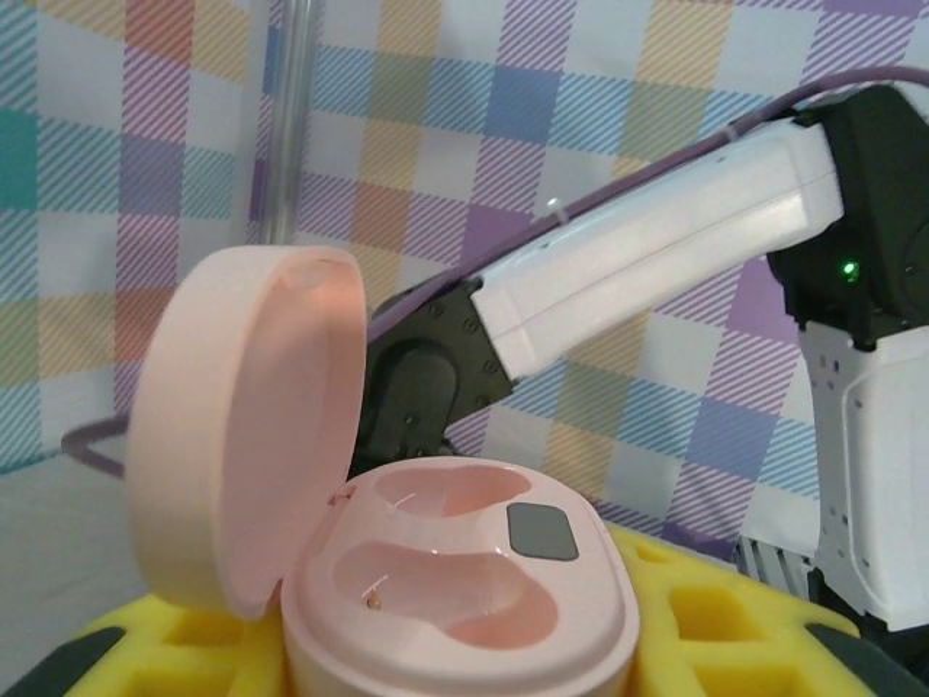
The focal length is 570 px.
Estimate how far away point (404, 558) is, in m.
0.066
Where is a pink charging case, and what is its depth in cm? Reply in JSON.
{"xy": [437, 577], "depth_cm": 6.4}
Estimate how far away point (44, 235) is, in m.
0.561
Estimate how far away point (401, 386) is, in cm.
24.9
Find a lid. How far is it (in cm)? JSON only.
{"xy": [288, 333], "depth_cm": 7.3}
